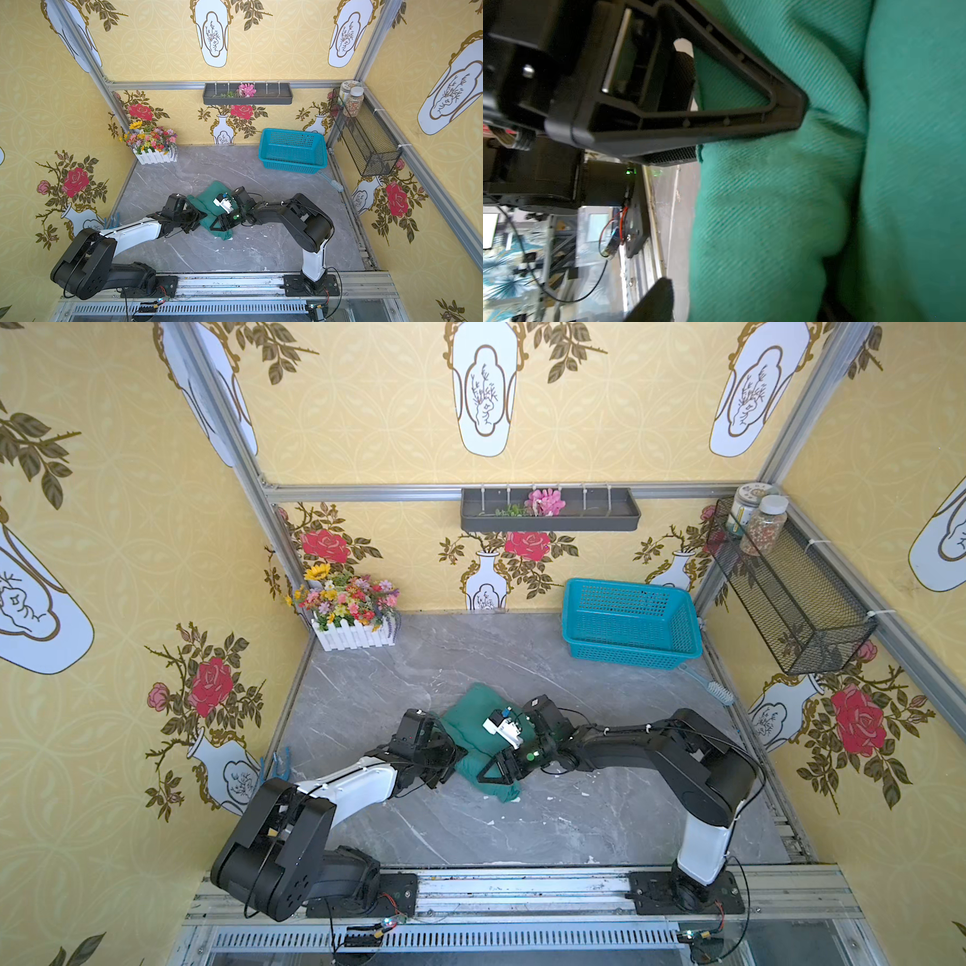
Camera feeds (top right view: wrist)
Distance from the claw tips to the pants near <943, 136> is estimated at 8.8 cm.
